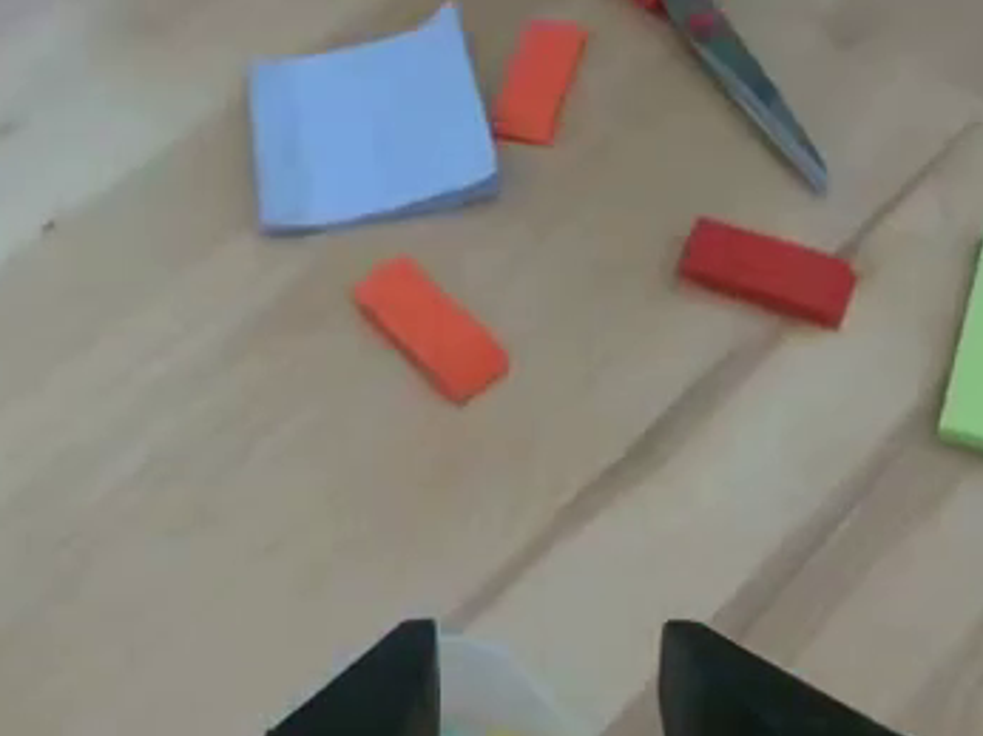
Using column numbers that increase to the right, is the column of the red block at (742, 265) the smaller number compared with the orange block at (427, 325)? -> no
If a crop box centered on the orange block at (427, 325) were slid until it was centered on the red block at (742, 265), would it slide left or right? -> right
